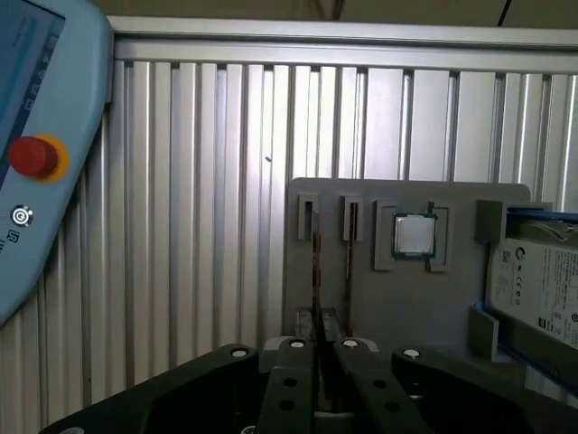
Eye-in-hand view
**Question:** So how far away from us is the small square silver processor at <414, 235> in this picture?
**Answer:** 29.3 centimeters

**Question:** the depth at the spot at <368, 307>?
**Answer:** 30.9 centimeters

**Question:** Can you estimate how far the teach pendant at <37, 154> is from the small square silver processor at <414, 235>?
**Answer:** 29.5 centimeters

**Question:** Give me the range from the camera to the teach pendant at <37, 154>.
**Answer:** 25.7 centimeters

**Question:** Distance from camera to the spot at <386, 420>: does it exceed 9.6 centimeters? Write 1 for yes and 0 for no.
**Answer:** 0

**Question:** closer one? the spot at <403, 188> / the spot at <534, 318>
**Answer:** The spot at <534, 318>

